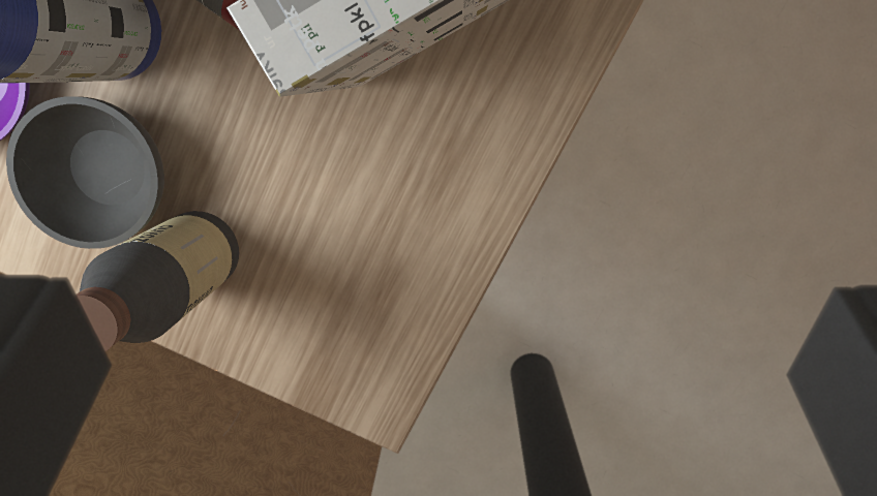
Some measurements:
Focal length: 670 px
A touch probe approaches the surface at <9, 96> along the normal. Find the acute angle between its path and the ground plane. 63 deg.
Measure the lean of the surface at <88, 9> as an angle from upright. 0 deg.
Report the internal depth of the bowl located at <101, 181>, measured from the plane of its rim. 3.0 cm.
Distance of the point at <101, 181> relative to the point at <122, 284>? 13.8 cm.
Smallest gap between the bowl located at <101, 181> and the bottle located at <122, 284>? 0.5 cm.
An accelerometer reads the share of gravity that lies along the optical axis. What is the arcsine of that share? 75 deg.
